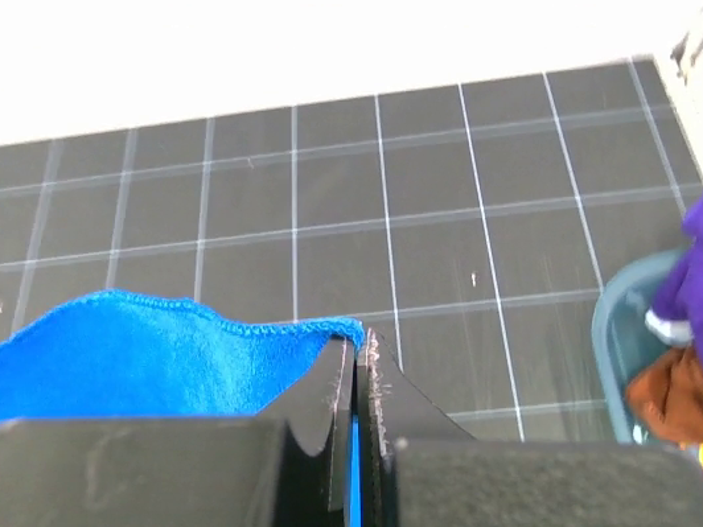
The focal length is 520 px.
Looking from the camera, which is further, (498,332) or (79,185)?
(79,185)

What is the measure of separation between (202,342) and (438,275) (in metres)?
0.398

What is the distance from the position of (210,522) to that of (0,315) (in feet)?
2.232

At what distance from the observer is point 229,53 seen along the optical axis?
2.059 ft

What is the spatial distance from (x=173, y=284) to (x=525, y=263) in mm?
380

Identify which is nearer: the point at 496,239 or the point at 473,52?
the point at 496,239

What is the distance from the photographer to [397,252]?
0.557 metres

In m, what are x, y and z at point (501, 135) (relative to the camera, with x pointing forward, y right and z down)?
(0.603, 0.175, -0.149)

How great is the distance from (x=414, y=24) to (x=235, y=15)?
0.663ft

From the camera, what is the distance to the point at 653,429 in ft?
1.424

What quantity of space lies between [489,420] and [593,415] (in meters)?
0.095

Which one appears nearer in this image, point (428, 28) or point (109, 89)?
point (428, 28)

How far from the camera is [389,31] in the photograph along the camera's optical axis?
0.612 m

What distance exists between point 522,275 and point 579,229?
8.2cm

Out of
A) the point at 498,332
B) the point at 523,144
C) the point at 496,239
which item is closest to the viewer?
the point at 498,332

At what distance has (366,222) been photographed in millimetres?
577

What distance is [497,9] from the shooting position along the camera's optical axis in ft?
1.943

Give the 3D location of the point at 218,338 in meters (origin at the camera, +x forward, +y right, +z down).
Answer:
(0.163, -0.042, 0.024)

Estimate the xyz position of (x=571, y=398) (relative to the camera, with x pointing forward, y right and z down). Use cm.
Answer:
(47.0, 20.5, 12.5)

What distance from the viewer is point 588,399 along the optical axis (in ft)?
1.535

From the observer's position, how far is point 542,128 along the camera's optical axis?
599 millimetres

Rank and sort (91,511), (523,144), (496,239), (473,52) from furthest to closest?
1. (473,52)
2. (523,144)
3. (496,239)
4. (91,511)

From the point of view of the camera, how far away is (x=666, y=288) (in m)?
0.432
